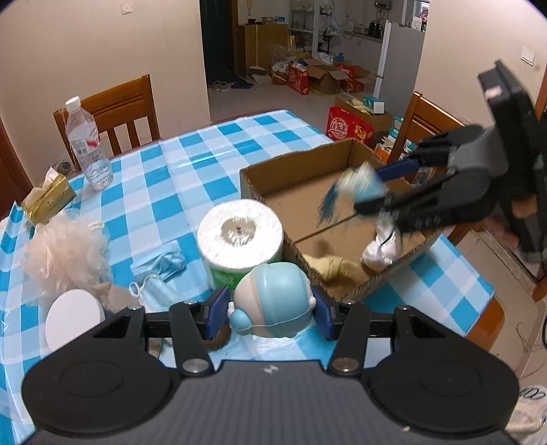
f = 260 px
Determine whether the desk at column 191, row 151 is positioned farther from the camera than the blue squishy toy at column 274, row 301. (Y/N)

Y.

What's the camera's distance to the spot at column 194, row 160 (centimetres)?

It's about 54.1 cm away.

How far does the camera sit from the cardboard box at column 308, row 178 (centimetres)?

Roughly 47.2 cm from the viewpoint.

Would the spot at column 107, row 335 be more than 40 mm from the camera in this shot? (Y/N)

Y.

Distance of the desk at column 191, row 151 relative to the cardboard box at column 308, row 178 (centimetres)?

It's about 28.8 cm.

